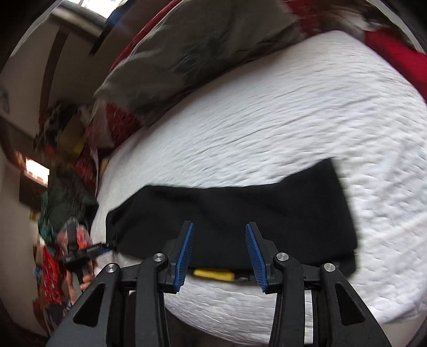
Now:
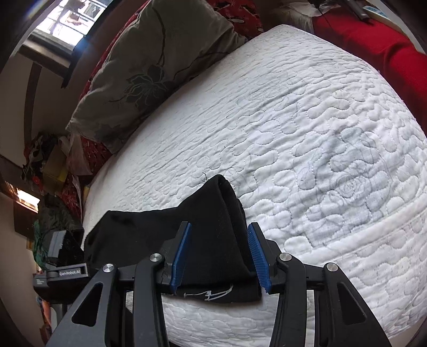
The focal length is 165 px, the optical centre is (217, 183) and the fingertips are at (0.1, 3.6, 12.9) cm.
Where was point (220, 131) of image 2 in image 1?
[307, 118]
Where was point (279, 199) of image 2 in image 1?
[369, 186]
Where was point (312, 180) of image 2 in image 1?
[390, 174]
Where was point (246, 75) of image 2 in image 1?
[323, 72]
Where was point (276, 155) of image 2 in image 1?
[365, 149]
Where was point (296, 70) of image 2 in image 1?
[368, 81]
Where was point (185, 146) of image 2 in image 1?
[264, 124]
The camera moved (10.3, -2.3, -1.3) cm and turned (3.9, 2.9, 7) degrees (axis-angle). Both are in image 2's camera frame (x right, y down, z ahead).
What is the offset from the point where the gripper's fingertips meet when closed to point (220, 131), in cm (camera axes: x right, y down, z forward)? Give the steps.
Match in image 1: (307, 118)
Lens distortion: too large to triangulate
Depth by eye ≈ 21.9 cm
Right of the camera ≈ 0.4 cm
Down from the camera ≈ -7.1 cm
From the fingertips = (right, down, depth) - fingertips = (0.4, -7.1, 21.9) - (0.1, 3.6, 12.9) = (0.3, -10.7, 9.0) cm
If I closed now, would that point be between the fingertips? no
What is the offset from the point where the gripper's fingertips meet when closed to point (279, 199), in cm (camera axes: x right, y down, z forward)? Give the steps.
Match in image 1: (369, 186)
Lens distortion: too large to triangulate
Depth by eye ≈ 14.1 cm
Right of the camera ≈ 5.6 cm
Down from the camera ≈ 1.4 cm
From the fingertips = (right, down, depth) - fingertips = (5.6, 1.4, 14.1) - (0.1, 3.6, 12.9) = (5.5, -2.2, 1.2) cm
If I closed now, would that point be between the fingertips? no
